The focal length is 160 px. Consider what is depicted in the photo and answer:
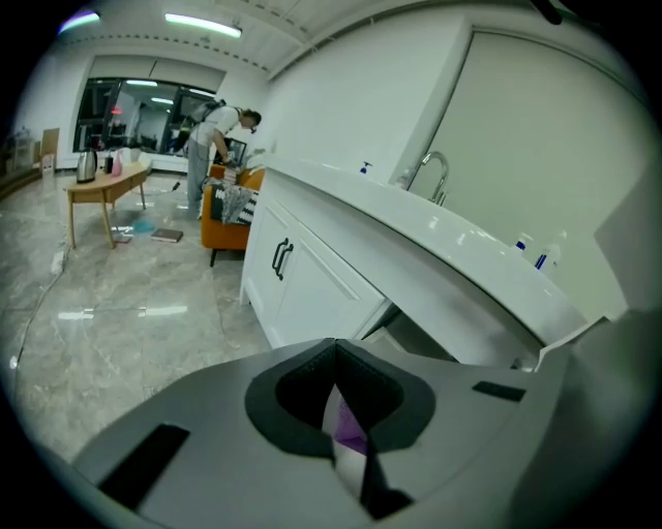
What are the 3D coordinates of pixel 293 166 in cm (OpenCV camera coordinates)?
(-10.1, -23.6, 34.2)

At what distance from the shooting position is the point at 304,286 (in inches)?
14.89

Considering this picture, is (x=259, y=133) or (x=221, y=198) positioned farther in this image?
(x=259, y=133)

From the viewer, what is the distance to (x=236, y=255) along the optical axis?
1154mm

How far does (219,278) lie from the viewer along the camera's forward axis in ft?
2.92

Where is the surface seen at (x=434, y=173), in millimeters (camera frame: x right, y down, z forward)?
(529, -474, 675)

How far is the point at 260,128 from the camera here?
2112 mm

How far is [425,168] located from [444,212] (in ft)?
2.68

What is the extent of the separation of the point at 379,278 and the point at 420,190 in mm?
758

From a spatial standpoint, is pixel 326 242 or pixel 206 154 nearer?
pixel 326 242

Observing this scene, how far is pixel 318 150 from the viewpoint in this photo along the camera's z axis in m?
1.05

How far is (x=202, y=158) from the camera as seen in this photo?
48.65 inches

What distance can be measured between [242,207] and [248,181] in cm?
81.2

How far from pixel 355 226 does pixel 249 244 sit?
574mm

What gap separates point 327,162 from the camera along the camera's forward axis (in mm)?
975

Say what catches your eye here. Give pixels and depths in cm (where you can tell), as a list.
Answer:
- wooden table (109, 186)
- glazed partition (134, 103)
- orange seat (226, 238): 87.2 cm
- curved tap (445, 170): 44.0 cm

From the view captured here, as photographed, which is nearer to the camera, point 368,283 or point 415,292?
point 415,292

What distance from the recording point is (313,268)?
0.35 meters
